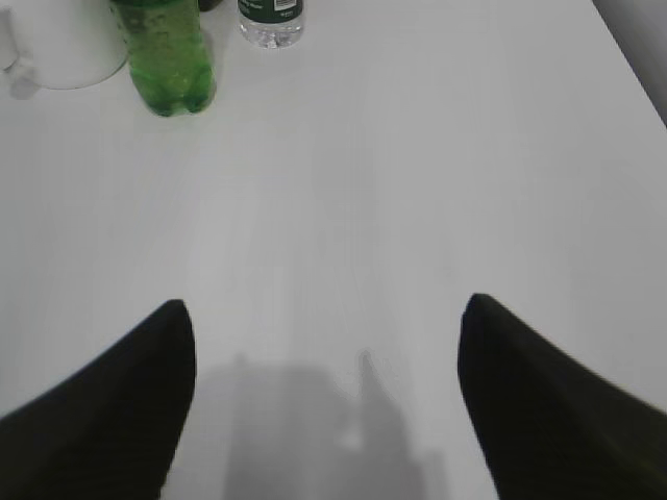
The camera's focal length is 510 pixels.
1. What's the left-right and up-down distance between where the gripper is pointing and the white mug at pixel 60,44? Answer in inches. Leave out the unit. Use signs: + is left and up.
(+7.4, +1.7)
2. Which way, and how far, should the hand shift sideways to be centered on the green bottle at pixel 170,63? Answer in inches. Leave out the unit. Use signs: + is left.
+4.1
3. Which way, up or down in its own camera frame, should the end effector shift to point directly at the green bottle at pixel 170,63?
up
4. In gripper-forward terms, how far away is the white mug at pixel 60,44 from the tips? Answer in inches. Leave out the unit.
11.7
